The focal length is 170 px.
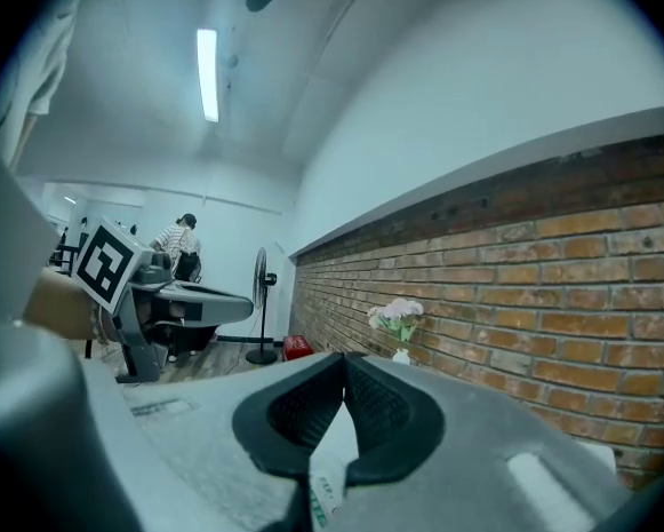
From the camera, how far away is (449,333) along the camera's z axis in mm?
468

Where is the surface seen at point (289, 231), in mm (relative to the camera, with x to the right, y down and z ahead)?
(-709, -571, 2818)

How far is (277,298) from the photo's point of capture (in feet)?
8.702

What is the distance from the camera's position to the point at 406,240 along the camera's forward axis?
2.391 ft

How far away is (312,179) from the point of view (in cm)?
207.5

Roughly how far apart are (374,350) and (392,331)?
1.011 ft

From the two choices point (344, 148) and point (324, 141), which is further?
point (324, 141)

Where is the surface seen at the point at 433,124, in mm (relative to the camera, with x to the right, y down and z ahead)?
(362, -522, 460)

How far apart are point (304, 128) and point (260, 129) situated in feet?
2.352

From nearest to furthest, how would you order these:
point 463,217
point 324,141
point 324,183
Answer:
point 463,217 → point 324,183 → point 324,141

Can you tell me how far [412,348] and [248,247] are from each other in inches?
103.21

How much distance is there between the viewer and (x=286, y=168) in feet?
9.334

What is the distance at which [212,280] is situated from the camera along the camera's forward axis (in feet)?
7.615

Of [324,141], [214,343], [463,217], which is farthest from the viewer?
[214,343]

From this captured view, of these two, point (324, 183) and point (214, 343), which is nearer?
point (324, 183)

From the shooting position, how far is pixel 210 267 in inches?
91.74

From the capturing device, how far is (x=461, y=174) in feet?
1.308

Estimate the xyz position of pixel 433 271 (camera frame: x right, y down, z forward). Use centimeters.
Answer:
(37.5, 2.1, 57.3)

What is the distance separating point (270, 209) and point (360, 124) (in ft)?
6.823

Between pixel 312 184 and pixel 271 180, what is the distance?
118.2 centimetres

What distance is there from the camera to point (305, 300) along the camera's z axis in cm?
198.9

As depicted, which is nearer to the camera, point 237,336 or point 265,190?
point 237,336

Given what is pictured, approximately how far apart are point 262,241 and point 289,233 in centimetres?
46.4
